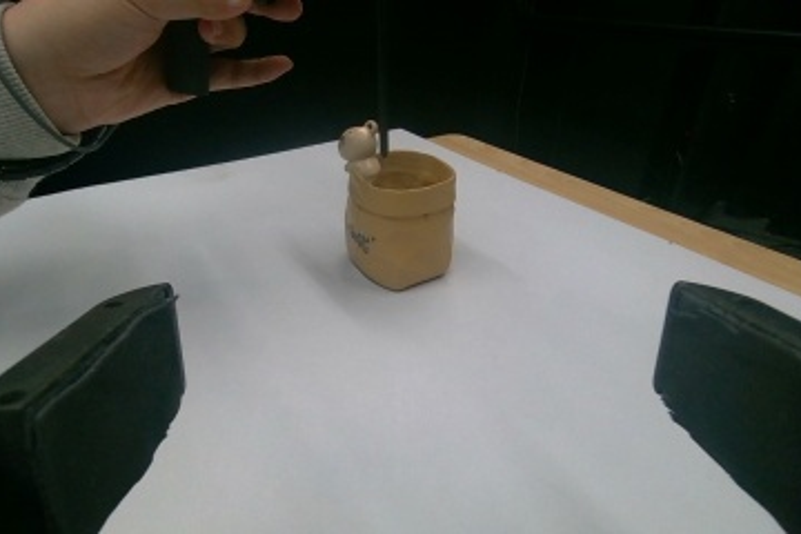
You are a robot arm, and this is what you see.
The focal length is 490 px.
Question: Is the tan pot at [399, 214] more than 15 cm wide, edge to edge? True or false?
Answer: False.

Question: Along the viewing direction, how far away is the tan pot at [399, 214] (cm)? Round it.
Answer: Roughly 31 cm.

